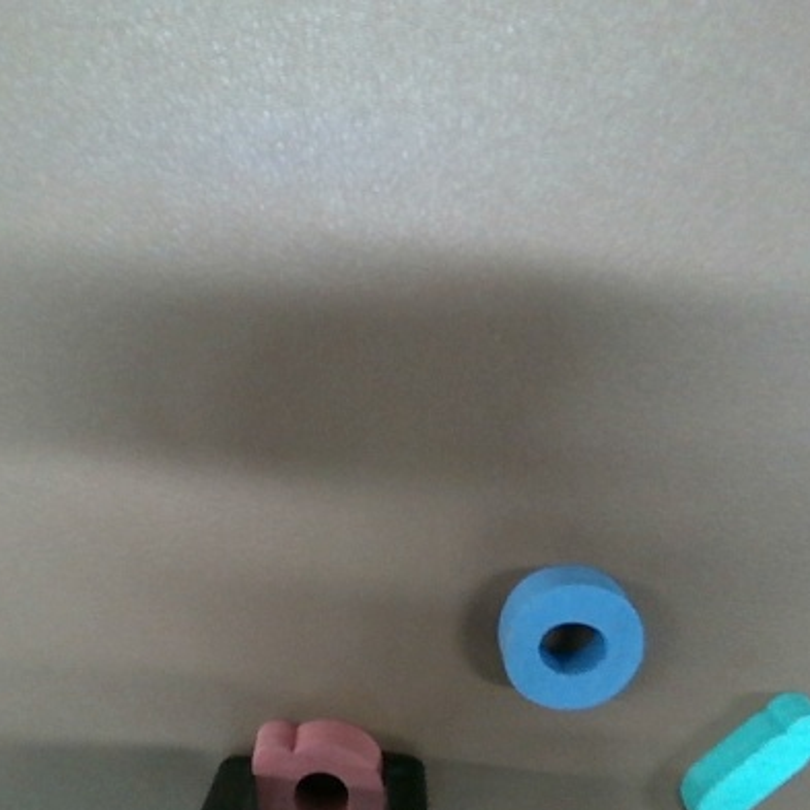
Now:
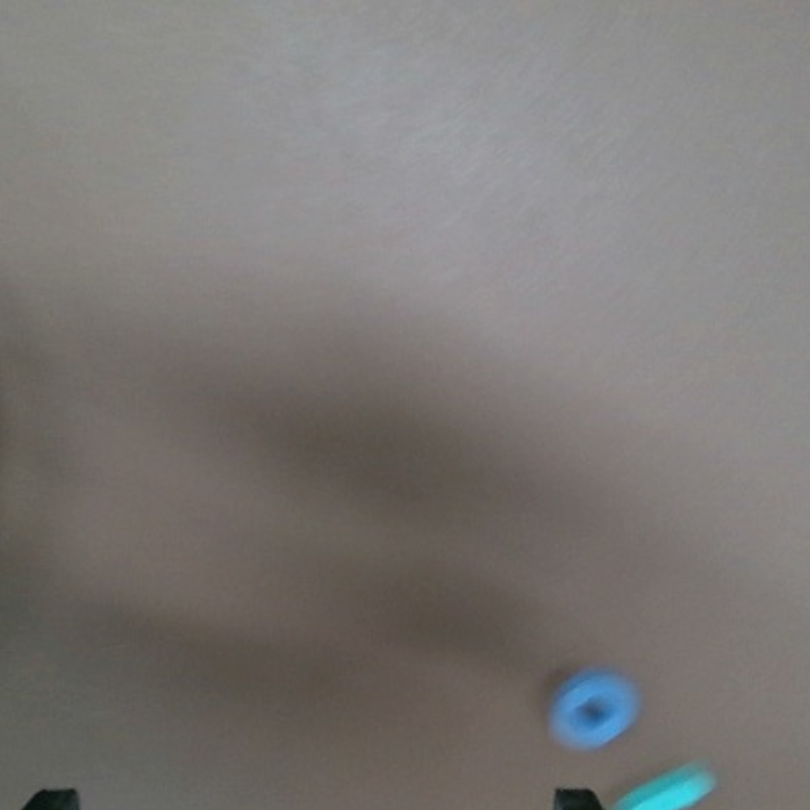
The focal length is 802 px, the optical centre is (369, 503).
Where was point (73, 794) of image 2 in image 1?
on the gripper
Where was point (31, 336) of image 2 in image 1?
out of view
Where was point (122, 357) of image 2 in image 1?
out of view
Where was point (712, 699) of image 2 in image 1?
[785, 570]
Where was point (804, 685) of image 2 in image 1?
out of view
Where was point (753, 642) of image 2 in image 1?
out of view
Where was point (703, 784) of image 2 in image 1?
out of view
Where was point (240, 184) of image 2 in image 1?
out of view
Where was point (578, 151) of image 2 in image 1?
out of view
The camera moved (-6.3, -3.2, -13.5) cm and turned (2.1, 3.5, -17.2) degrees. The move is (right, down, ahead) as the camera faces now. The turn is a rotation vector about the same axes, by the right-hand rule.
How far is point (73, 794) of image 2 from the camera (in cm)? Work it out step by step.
Match in image 1: it moves with the camera, so can't triangulate
Depth ≈ 14.8 cm
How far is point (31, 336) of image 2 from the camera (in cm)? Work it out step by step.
Match in image 1: out of view, so can't triangulate
Depth ≈ 25.3 cm
